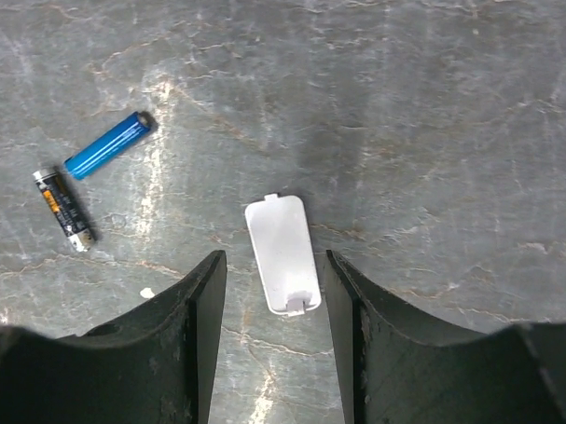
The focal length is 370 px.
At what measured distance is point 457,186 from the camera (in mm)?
170

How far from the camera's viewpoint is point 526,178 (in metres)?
0.168

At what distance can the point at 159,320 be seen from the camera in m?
0.080

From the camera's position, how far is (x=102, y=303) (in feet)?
0.630

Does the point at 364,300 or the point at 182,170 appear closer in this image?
the point at 364,300

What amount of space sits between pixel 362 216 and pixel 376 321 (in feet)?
0.330

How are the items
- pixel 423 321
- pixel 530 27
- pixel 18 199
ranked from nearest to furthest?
pixel 423 321 → pixel 530 27 → pixel 18 199

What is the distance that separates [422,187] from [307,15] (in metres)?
0.092

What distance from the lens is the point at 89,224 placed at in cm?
17.9

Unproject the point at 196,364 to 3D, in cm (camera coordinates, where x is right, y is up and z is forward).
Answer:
(-2.2, -3.9, 9.1)

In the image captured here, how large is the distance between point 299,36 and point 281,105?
0.029 metres

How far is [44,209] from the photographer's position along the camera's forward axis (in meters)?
0.178

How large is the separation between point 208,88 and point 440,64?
101mm

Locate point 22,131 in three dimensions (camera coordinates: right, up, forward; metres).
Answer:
(-0.122, 0.037, 0.167)

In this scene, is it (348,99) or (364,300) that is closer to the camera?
(364,300)

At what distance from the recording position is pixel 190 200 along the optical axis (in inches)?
6.88

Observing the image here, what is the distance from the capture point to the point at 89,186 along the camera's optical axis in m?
0.174

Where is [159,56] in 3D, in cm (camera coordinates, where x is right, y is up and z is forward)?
(-5.3, 6.8, 15.7)

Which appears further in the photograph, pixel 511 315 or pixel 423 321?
pixel 511 315

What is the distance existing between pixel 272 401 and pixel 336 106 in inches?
6.47

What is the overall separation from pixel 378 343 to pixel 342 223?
10.8cm

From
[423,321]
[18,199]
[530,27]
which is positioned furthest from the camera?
[18,199]

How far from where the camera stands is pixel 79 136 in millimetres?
167
